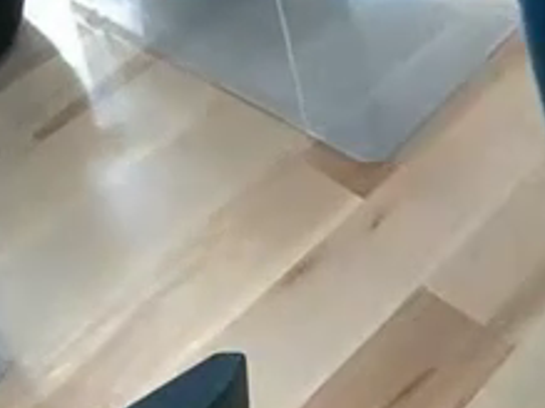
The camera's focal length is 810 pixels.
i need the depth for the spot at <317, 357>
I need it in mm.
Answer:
291 mm
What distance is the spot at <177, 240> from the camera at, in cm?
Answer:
33.4 cm
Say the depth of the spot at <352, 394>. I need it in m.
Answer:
0.280 m
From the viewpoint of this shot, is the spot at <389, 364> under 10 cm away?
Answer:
nope
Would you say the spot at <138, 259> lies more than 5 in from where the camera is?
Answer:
yep
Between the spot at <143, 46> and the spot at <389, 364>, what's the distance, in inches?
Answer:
8.5 in
